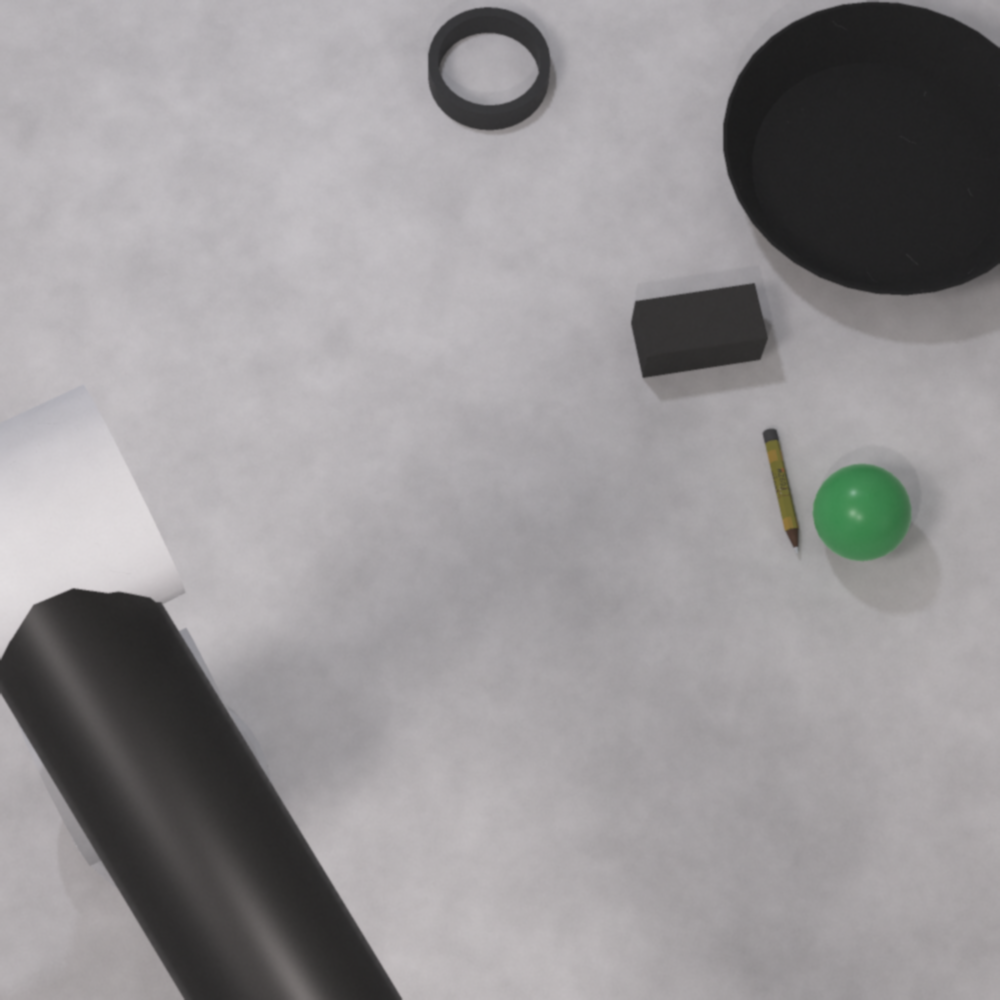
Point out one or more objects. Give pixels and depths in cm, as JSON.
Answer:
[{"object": "pan", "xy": [872, 147], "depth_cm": 156.8}, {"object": "ball", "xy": [862, 512], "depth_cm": 140.6}]

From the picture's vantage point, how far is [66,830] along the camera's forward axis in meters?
1.386

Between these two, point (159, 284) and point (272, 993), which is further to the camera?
point (159, 284)

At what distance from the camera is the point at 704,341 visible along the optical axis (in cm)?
147.3

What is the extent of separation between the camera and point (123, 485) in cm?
87.6

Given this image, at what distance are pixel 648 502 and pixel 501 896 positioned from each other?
0.293m

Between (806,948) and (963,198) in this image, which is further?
(963,198)

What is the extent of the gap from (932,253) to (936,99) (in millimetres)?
129

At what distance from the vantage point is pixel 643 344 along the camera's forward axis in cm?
147.6

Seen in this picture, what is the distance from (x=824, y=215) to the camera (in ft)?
5.077

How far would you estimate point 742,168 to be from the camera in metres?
1.539

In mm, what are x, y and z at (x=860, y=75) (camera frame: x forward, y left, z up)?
(1588, -272, 320)

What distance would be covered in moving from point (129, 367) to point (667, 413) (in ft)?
1.259

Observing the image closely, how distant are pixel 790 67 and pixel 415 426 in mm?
396

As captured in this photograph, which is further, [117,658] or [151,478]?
[151,478]

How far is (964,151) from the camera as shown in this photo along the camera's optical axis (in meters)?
1.568

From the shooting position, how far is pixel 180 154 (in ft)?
5.105

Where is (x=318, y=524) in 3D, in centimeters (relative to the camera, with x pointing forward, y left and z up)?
(146.2, 12.6, -1.7)
